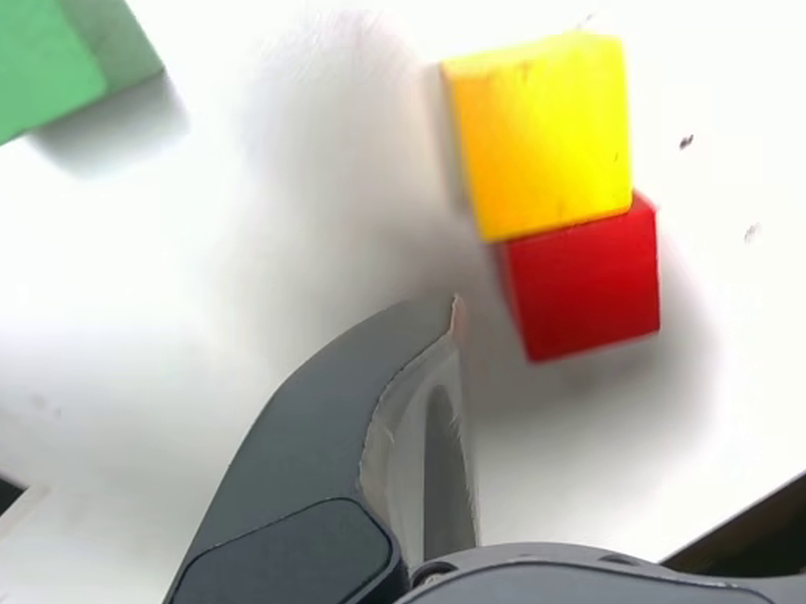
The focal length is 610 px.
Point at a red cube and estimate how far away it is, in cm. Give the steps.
Position in the image: (584, 284)
Opposite edges: (512, 306), (658, 259)
Size in pixels = √((658 − 512)² + (306 − 259)²) = 153 px
True size ≈ 4.0 cm
Distance from the camera = focal length × true size / size in pixels = 610 × 4.0 / 153 = 15.9 cm
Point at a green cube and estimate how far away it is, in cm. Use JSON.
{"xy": [25, 55], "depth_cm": 12.4}
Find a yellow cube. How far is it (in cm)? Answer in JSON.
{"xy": [540, 135], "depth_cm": 14.0}
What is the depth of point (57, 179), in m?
0.175
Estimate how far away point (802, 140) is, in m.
0.193
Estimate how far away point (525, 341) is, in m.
0.170
